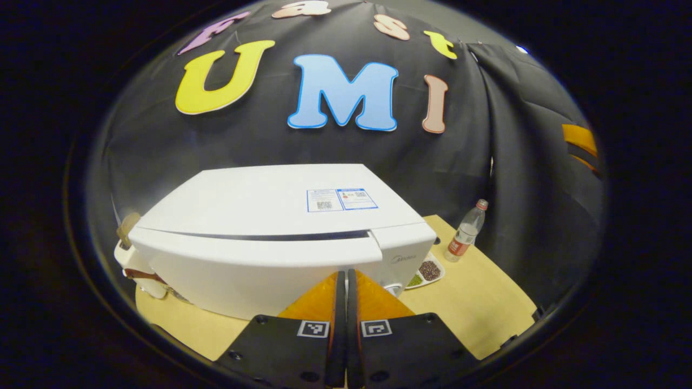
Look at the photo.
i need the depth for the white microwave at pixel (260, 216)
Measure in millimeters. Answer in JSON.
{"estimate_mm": 187}

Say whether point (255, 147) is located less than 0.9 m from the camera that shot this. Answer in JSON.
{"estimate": true}

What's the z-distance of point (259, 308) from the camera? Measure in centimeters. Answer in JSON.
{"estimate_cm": 16.9}

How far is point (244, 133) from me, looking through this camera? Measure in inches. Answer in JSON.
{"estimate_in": 16.3}

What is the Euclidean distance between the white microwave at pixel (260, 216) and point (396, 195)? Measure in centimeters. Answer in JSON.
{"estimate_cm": 20.0}

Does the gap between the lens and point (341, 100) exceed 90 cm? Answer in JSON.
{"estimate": false}

